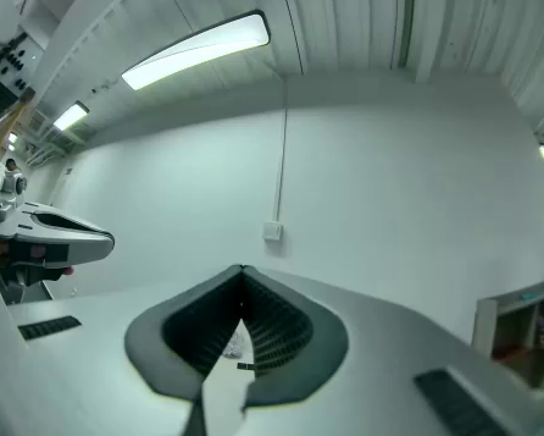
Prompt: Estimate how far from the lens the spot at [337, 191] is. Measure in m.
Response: 0.901 m

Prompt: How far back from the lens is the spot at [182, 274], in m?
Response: 0.970 m

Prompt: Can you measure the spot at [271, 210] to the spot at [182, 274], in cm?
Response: 61.4 cm

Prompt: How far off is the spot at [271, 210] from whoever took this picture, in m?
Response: 0.958 m

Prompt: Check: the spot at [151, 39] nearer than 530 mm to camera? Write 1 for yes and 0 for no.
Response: 0

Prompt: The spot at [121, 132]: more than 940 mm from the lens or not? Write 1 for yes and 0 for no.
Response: 1

